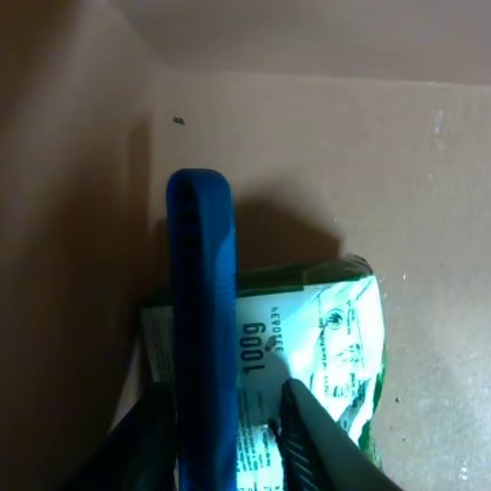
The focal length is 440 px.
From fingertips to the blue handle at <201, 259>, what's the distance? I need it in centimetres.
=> 3.3
